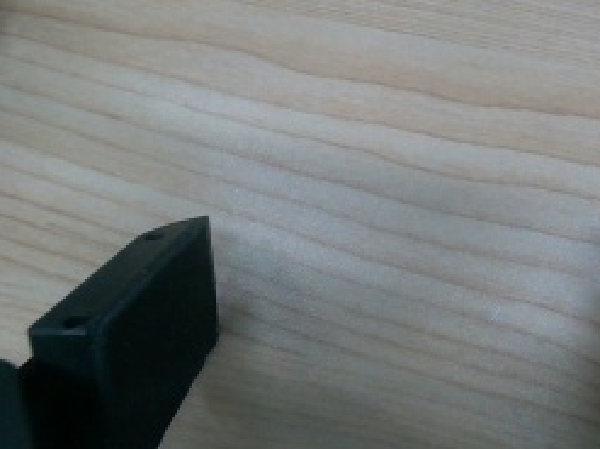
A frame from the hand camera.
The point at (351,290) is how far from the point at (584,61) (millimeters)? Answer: 83
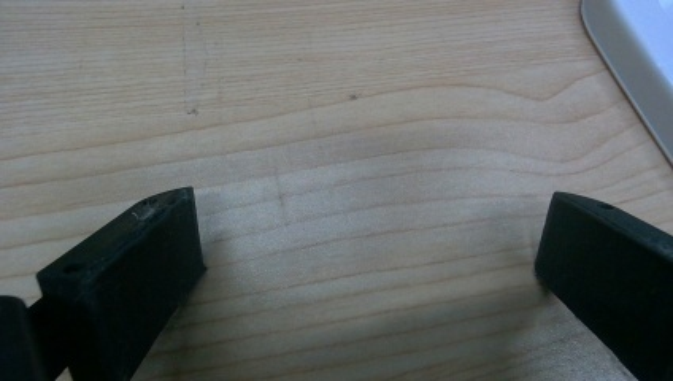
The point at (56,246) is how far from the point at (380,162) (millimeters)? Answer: 97
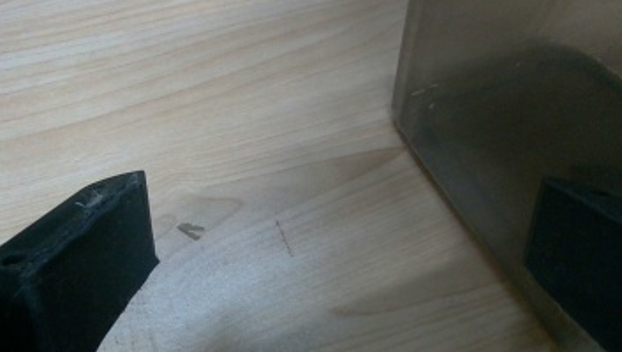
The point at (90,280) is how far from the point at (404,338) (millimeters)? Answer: 97
